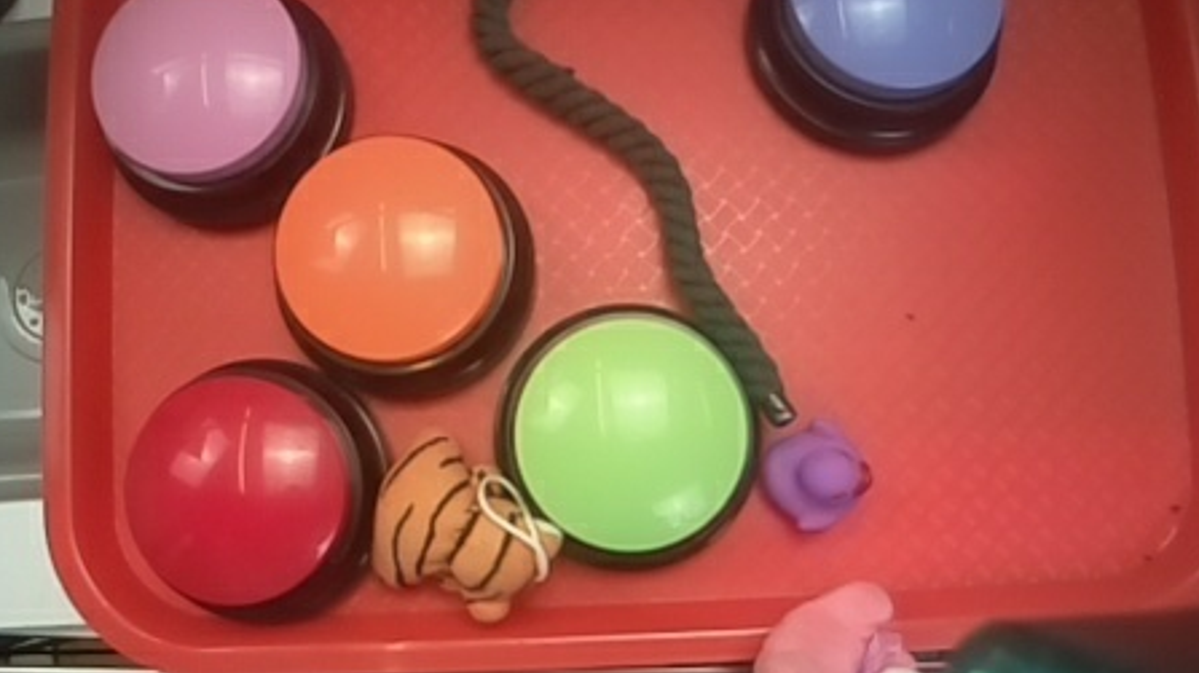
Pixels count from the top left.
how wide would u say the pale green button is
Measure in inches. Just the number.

3

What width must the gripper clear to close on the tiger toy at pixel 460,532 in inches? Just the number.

2

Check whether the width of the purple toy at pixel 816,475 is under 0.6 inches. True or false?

false

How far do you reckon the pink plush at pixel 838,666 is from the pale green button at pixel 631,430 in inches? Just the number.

4

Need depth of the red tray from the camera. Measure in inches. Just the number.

12

